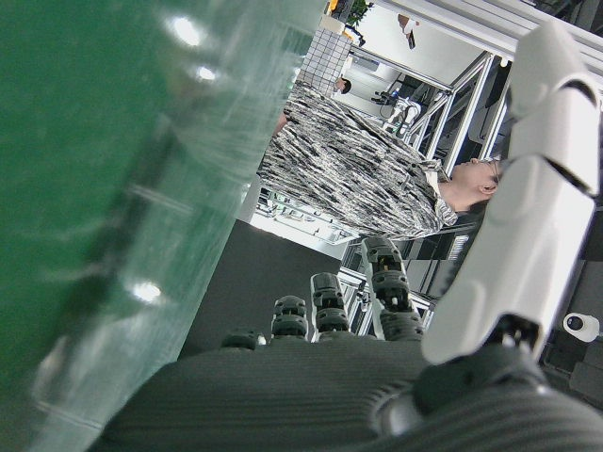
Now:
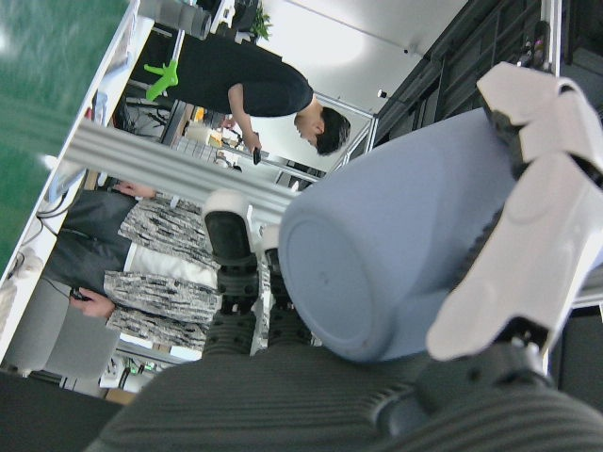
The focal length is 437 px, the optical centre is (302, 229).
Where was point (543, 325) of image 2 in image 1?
on the gripper
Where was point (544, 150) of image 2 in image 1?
moved
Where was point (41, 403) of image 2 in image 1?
[243, 243]
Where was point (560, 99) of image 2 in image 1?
on the gripper
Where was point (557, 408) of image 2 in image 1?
on the gripper
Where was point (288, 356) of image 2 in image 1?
on the gripper
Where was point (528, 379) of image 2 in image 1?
on the gripper
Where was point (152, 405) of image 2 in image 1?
on the gripper
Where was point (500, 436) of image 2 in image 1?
on the gripper
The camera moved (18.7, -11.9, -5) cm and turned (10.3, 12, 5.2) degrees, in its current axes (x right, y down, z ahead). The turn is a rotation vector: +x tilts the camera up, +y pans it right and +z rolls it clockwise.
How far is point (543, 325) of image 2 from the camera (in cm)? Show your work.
Same point in image 1: it moves with the camera, so can't triangulate
Depth by eye ≈ 6.9 cm
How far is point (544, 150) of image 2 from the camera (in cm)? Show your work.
Same point in image 1: it moved, so can't triangulate
Depth by eye ≈ 8.3 cm
